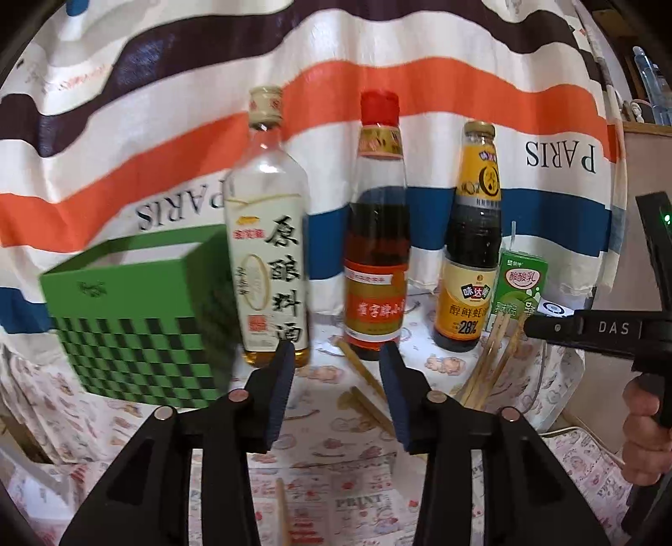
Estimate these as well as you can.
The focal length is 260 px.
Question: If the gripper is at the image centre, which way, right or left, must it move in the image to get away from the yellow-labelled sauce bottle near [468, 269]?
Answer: left

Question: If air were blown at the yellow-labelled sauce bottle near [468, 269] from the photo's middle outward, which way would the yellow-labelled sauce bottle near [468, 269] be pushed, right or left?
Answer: right

